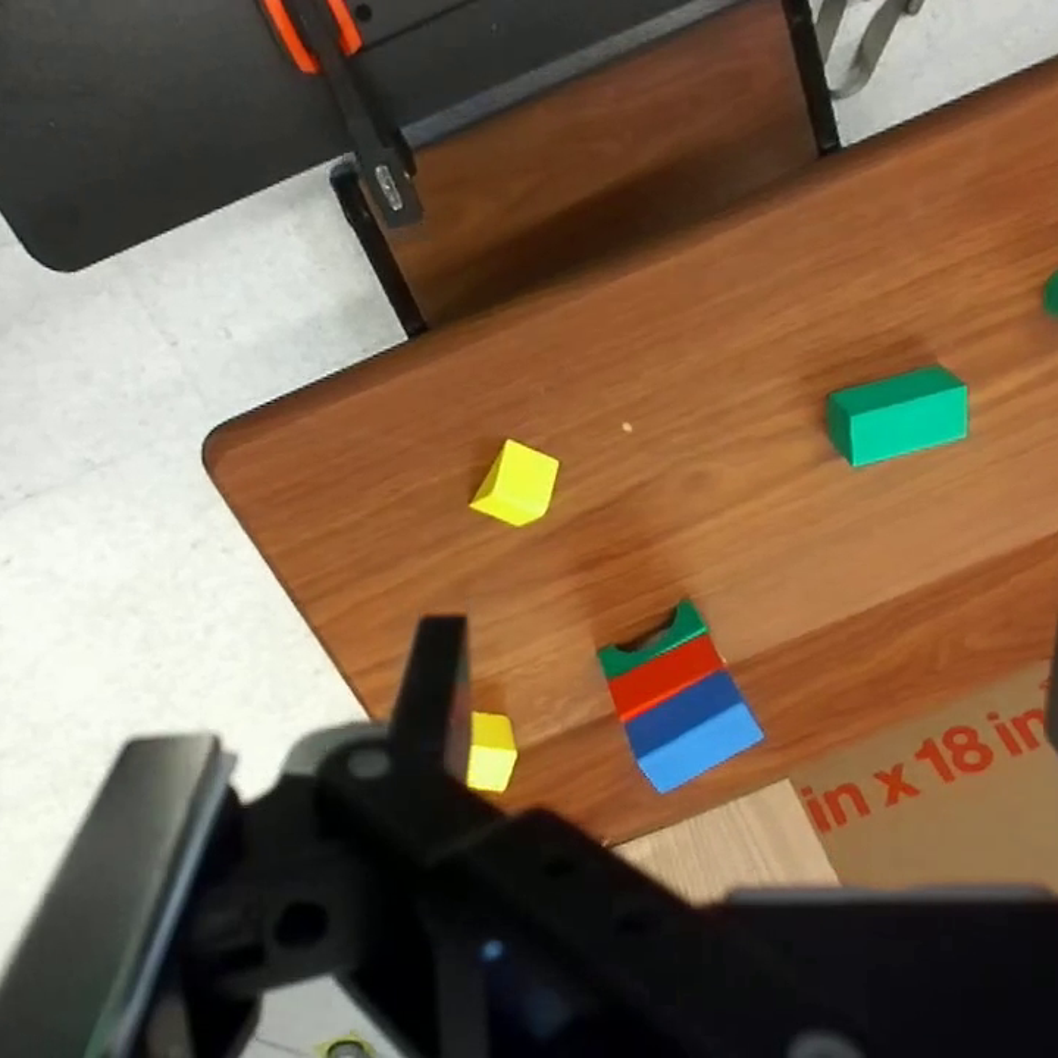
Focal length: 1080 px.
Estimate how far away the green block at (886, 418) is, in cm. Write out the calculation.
Real size ≈ 6.9 cm
Endpoints: (828, 434), (968, 397)
Apparent size = √((968 - 828)² + (434 - 397)²) = 145 px
Distance from the camera = focal length × real size / apparent size = 1080 × 6.9 / 145 = 51.4 cm
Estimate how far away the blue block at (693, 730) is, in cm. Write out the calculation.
Real size ≈ 6.3 cm
Endpoints: (638, 762), (744, 702)
Apparent size = √((744 - 638)² + (762 - 702)²) = 122 px
Distance from the camera = focal length × real size / apparent size = 1080 × 6.3 / 122 = 55.8 cm
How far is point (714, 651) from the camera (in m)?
0.57
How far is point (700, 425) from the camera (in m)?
0.55
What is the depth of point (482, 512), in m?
0.54
